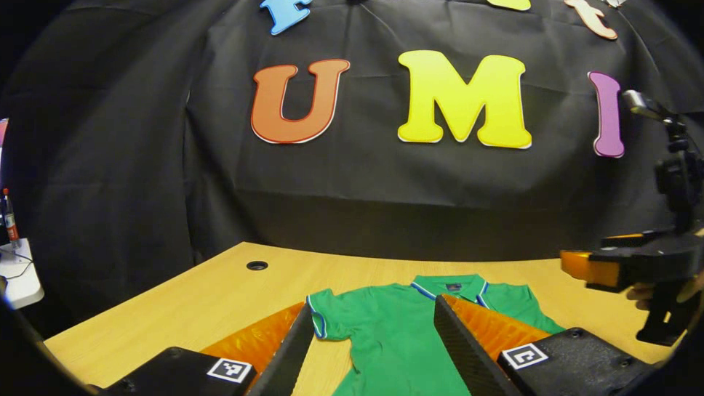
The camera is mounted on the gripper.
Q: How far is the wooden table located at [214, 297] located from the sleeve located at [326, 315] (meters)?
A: Roughly 0.21 meters.
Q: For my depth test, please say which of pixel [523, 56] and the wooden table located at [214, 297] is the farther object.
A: It's pixel [523, 56].
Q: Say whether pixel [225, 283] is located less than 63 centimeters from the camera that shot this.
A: Yes.
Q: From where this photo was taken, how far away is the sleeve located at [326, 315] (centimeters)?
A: I'd estimate 32 centimeters.
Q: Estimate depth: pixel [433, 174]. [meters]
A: Pixel [433, 174] sits about 0.55 meters away.
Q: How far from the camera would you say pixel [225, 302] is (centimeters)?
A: About 33 centimeters from the camera.
